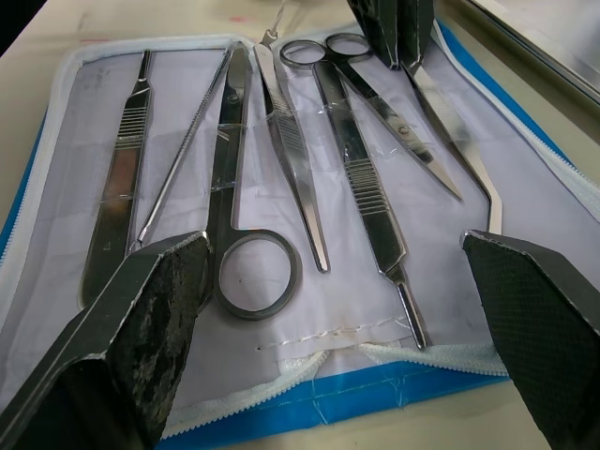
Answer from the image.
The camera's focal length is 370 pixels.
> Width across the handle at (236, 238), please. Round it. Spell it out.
two centimetres
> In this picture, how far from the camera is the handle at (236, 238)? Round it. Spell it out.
eleven centimetres
